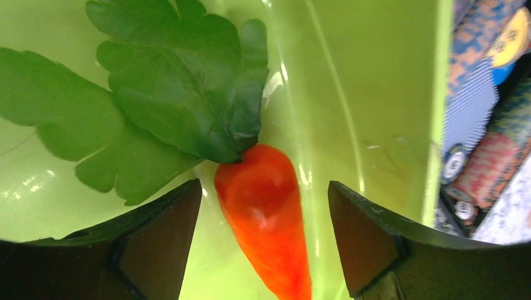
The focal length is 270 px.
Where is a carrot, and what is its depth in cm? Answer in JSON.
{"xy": [265, 213], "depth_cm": 14.0}
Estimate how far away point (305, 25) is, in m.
0.137
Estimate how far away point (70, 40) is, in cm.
10.6
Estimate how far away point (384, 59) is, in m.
0.117
